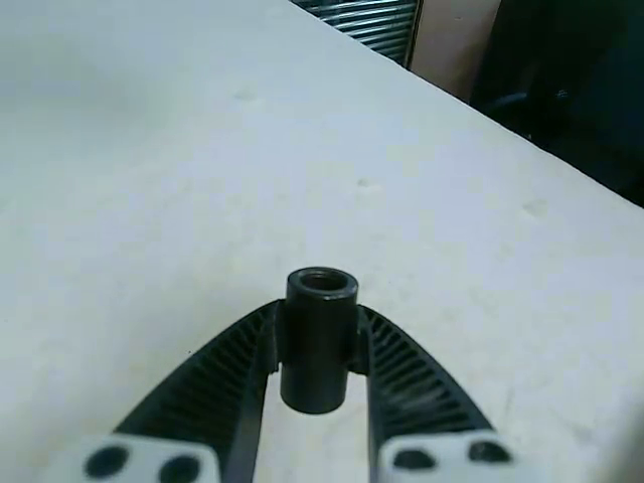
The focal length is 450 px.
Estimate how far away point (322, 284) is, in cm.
13.7
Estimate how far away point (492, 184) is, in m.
0.384
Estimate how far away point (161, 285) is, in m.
0.246
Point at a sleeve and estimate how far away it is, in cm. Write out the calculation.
Position in the image: (320, 343)
Opposite edges: (306, 412), (325, 267)
Size in pixels = sqrt((325 - 306)**2 + (412 - 267)**2) = 146 px
Actual size ~ 4.3 cm
Distance = focal length * actual size / size in pixels = 450 * 4.3 / 146 = 13.3 cm
